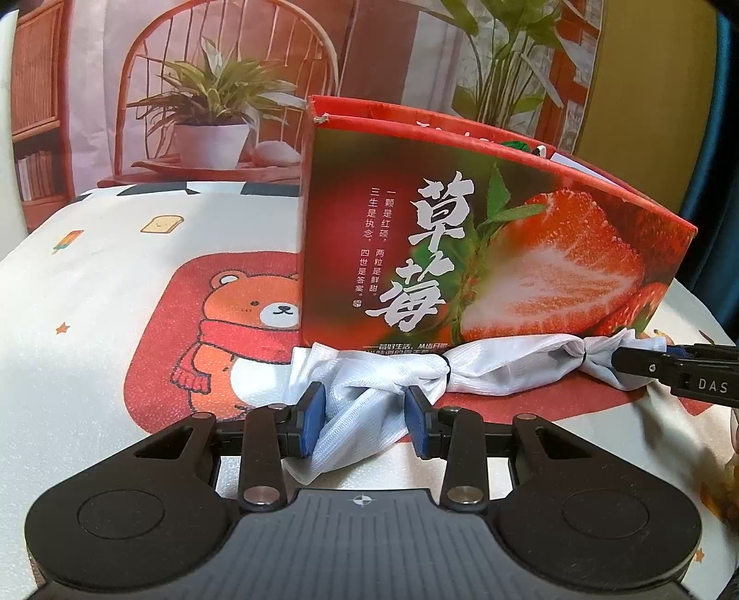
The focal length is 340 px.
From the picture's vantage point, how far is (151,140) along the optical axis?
47.0 cm

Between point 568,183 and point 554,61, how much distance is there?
0.58m

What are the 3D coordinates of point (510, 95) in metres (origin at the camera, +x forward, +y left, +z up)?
(0.505, -0.270, 0.397)

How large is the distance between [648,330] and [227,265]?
1.343 feet

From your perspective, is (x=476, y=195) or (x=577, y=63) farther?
(x=577, y=63)

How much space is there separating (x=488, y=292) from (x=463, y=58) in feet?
1.72

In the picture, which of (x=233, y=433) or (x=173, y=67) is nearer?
(x=233, y=433)

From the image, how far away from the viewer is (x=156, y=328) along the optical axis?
188 millimetres

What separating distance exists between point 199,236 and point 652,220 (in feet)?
1.20

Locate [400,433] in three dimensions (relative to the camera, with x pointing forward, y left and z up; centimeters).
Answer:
(14.6, -1.6, -5.5)

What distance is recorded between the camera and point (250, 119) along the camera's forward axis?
0.49 metres

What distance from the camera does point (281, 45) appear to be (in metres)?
0.42

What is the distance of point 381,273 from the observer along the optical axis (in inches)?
6.39

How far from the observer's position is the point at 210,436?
0.08 m

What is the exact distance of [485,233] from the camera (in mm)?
155

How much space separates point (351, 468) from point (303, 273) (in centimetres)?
9.0

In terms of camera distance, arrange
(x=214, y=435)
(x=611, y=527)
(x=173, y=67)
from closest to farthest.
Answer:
(x=611, y=527) → (x=214, y=435) → (x=173, y=67)

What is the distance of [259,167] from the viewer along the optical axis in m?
0.55

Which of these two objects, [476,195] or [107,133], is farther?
[107,133]

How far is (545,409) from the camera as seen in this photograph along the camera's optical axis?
0.581 ft

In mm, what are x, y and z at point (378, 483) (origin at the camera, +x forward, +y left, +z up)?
(131, -5, -72)

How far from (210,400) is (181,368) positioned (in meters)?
0.03

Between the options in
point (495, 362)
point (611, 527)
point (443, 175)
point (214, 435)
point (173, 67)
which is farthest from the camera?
point (173, 67)
